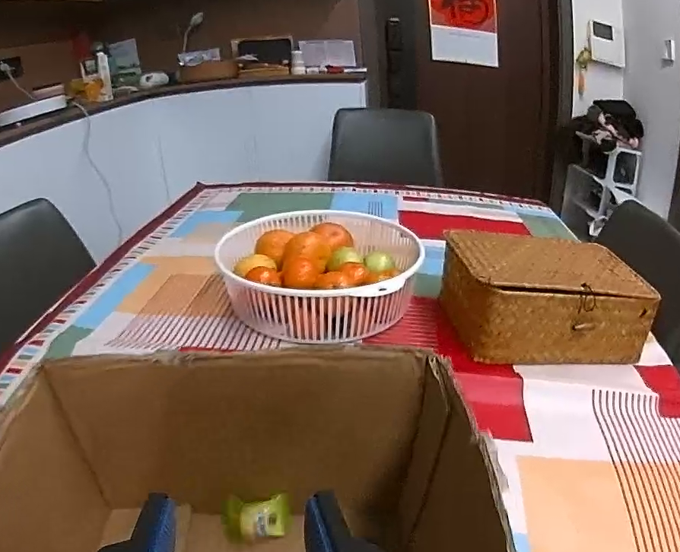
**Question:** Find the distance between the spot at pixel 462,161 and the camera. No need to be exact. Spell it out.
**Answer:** Eight feet.

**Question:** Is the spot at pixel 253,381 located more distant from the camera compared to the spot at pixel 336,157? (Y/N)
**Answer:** N.

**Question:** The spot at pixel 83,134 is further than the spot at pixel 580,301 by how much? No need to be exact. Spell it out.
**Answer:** Three feet.

